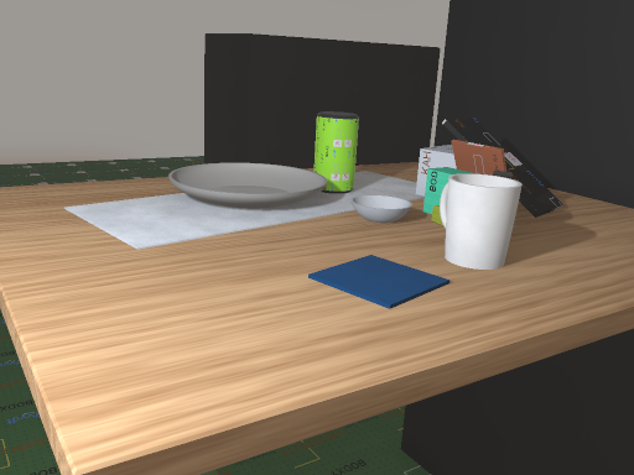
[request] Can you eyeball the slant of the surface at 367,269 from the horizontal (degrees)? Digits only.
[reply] 0
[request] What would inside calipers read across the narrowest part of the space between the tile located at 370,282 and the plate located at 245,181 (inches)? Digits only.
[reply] 7.3
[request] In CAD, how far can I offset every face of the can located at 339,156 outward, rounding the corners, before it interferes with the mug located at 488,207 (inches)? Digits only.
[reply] 9.8
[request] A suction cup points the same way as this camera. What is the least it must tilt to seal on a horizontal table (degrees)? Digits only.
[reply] 73
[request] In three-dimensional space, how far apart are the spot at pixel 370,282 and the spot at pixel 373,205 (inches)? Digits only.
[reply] 11.4
